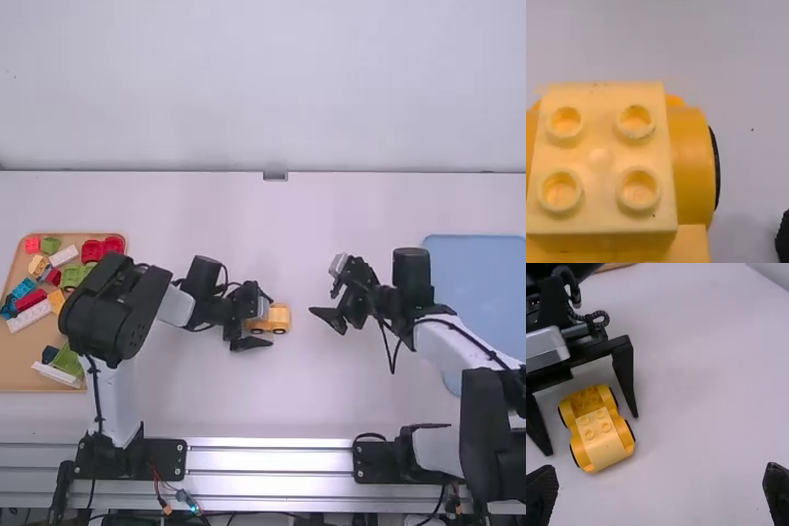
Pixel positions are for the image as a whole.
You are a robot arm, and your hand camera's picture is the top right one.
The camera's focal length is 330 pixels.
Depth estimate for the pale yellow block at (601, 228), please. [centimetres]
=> About 6.7 centimetres.
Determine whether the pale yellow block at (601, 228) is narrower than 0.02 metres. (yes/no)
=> no
